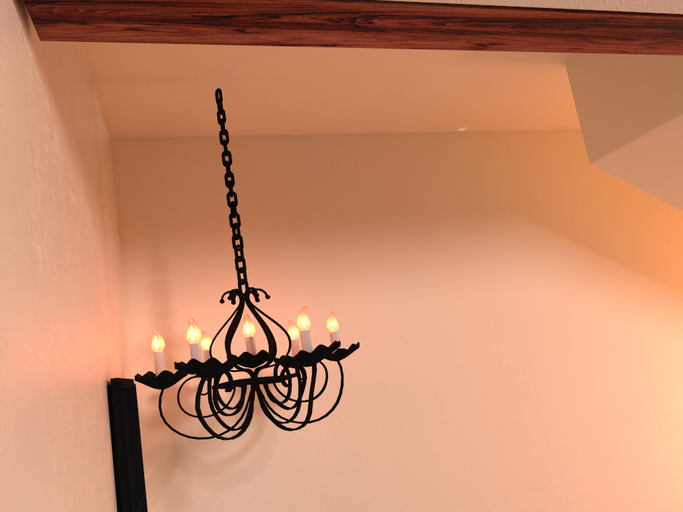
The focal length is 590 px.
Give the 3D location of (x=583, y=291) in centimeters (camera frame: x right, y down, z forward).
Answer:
(101, 5, 247)

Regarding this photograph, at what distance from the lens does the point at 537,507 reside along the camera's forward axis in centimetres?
225

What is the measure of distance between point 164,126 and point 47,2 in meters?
1.29

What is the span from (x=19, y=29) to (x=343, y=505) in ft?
5.75

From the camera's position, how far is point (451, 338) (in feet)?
7.47

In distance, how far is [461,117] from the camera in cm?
235

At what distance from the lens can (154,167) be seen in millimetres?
2130

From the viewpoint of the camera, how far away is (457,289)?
7.62 feet

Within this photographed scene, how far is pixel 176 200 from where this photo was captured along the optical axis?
2.12 metres

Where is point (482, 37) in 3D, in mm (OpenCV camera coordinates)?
(253, -436, 1060)

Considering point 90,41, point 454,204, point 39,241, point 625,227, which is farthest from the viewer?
point 625,227

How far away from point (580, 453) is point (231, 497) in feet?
4.45

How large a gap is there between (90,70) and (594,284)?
2050 mm

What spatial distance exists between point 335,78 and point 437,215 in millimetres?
733

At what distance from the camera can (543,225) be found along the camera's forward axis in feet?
8.17

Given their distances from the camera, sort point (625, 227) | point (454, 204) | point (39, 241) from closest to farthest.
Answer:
point (39, 241) < point (454, 204) < point (625, 227)

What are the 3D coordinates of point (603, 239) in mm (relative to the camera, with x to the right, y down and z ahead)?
(1129, -172, 2549)

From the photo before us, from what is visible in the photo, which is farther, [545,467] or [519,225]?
[519,225]

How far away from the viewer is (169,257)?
2.07 metres

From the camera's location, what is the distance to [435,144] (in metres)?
2.45

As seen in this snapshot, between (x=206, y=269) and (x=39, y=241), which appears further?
(x=206, y=269)

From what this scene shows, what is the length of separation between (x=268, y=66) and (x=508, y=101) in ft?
3.23

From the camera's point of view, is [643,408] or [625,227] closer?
[643,408]
